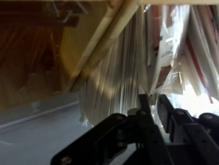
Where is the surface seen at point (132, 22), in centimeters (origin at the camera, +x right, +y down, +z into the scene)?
(1.7, -4.5, 12.6)

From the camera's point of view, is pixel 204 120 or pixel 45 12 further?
pixel 204 120

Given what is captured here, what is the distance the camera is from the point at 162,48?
0.129 meters

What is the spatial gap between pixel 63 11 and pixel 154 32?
0.067m

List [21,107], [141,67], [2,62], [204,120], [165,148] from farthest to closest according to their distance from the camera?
[21,107] > [2,62] > [141,67] > [204,120] > [165,148]

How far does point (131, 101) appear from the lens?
192 millimetres

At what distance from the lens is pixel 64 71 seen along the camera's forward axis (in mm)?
180

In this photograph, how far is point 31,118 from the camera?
9.32 inches

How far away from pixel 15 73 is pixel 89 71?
0.292ft

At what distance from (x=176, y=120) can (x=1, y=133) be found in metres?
0.217

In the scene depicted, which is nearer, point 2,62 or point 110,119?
point 110,119

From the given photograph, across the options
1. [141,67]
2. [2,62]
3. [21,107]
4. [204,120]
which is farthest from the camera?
[21,107]

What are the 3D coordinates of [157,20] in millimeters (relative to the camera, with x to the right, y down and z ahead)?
(34, -44, 116)

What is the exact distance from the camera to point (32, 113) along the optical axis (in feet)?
0.776

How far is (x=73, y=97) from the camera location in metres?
0.260

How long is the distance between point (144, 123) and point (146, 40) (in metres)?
0.062

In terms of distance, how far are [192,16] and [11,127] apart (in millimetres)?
243

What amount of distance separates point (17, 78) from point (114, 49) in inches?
4.81

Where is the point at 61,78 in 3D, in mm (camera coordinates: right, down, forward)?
(-54, -4, 196)

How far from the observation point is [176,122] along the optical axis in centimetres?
11.1

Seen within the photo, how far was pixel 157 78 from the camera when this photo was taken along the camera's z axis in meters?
0.144

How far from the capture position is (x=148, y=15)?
0.376 ft

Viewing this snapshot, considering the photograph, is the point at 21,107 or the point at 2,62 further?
the point at 21,107
